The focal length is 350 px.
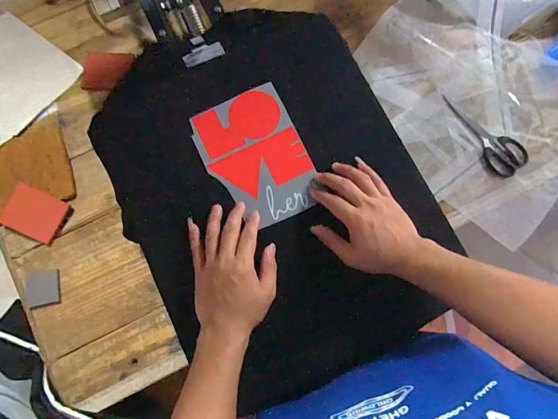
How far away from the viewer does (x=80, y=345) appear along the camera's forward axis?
23.34 inches

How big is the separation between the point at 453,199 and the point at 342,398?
1.403 feet

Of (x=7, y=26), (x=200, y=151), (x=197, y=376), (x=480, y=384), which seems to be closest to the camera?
(x=480, y=384)

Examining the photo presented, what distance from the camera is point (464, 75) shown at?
674 millimetres

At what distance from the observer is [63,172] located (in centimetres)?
62.8

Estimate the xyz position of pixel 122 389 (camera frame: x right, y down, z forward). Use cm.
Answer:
(-26.3, 30.1, 58.2)

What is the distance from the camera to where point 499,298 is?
355mm

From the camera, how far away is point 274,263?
457 millimetres

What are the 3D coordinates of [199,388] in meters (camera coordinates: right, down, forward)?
(-0.084, 0.190, 0.369)

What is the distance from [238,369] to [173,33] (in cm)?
54.5

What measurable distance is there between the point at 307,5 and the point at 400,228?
53.0 centimetres

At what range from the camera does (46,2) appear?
73.1cm

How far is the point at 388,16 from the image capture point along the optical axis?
667 mm

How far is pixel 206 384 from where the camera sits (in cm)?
37.1

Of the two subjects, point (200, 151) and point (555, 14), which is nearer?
point (200, 151)

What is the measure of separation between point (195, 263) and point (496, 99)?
634 millimetres

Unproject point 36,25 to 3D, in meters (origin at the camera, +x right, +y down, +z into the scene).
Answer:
(-0.499, -0.380, 0.714)

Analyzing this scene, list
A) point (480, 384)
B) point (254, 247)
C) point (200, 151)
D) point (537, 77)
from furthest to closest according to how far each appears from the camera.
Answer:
point (537, 77), point (200, 151), point (254, 247), point (480, 384)

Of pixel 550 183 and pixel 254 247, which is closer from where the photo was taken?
pixel 254 247

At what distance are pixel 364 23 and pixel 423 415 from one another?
2.193 ft

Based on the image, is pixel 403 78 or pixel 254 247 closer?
pixel 254 247

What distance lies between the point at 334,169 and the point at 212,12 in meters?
0.38

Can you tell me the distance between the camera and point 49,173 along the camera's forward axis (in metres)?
0.62
